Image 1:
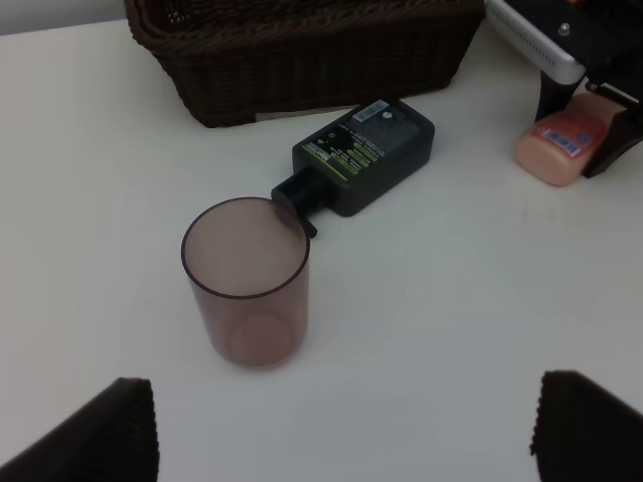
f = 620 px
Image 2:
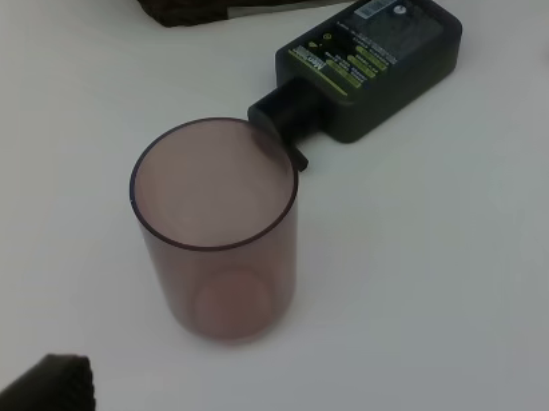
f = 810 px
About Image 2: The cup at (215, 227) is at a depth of thirty-nine centimetres.
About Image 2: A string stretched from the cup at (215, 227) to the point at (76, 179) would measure eleven centimetres.
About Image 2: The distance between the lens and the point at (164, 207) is thirty-six centimetres.
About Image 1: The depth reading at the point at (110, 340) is forty-one centimetres.
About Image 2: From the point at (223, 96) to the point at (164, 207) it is fifteen centimetres.
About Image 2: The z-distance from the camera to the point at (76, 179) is forty-six centimetres.
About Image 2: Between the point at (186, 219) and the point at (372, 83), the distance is fourteen centimetres.
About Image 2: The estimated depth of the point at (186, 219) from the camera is thirty-eight centimetres.
